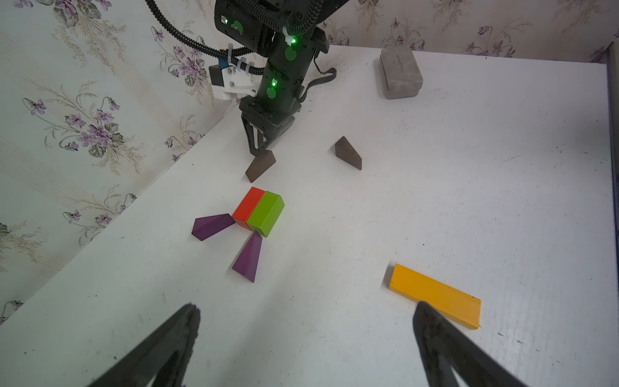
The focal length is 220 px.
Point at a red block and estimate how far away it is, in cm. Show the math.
Position in the image: (241, 215)
Edges: (240, 225), (254, 187)
Size in the image = √((254 - 240)² + (225 - 187)²) = 40 px
Real size ≈ 6.3 cm
Depth = focal length · real size / size in the image = 220 · 6.3 / 40 = 34.6 cm
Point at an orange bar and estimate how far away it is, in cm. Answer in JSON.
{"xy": [458, 305], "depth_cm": 23.8}
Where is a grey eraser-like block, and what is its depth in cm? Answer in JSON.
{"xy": [400, 69], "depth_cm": 47.7}
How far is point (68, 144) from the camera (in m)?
0.378
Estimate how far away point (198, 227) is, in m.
0.348
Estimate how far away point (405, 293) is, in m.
0.256
